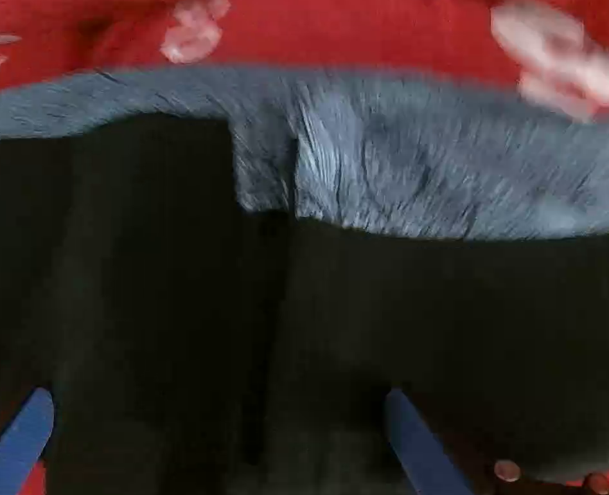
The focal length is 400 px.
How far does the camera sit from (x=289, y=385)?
0.124 metres

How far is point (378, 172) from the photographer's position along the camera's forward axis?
0.136 metres

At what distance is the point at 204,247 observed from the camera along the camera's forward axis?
14.6 centimetres

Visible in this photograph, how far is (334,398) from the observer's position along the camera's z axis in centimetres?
12.2

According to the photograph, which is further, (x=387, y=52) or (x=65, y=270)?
(x=387, y=52)

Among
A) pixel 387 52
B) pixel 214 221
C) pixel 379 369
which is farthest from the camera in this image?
pixel 387 52

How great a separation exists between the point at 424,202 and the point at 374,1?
0.155 metres

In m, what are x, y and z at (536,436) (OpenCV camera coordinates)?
(0.091, 0.065, 0.116)

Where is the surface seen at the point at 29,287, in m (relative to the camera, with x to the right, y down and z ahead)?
(-0.131, 0.018, 0.156)

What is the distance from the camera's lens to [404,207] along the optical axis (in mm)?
134

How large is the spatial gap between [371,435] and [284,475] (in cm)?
3.2

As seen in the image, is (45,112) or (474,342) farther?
(45,112)

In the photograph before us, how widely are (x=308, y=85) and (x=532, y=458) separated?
0.533 ft

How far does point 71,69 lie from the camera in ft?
0.744

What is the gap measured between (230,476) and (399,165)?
0.125 meters

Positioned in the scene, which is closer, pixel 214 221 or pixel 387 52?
pixel 214 221

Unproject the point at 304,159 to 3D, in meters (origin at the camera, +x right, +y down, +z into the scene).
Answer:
(0.001, -0.030, 0.133)

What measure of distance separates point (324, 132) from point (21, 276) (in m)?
0.157

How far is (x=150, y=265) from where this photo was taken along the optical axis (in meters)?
0.144

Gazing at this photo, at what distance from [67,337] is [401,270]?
0.444 feet

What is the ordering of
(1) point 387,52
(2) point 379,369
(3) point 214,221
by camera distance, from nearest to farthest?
(2) point 379,369, (3) point 214,221, (1) point 387,52

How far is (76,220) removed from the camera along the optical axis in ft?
0.522

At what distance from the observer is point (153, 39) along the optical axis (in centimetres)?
21.7
